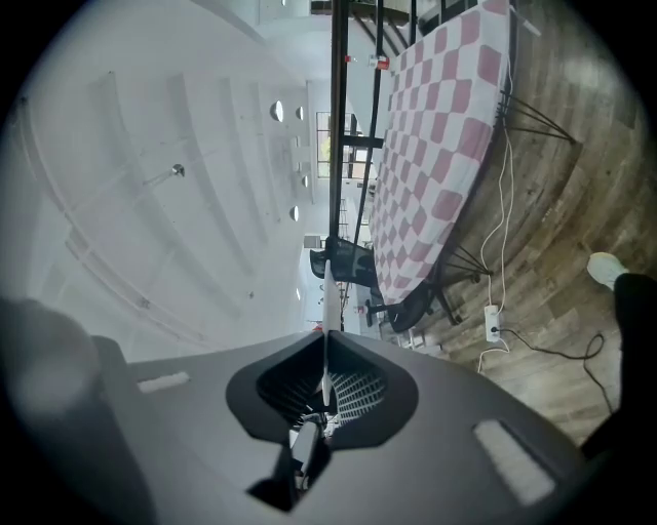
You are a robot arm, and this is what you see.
the surface at (310, 287) camera depth:
615.8 cm
depth to the surface at (429, 179):
38.8 cm
camera range to the surface at (337, 157):
88.1 cm
camera depth of the surface at (440, 304):
112.1 cm
less depth (the surface at (215, 269) vs the surface at (468, 307)):
the surface at (468, 307)
sensor-to-surface at (299, 179) distance:
639.6 cm
Distance (the surface at (215, 269), the surface at (299, 179)):
511.2 cm
the surface at (440, 304) to the surface at (429, 179) dist:
114.3 cm
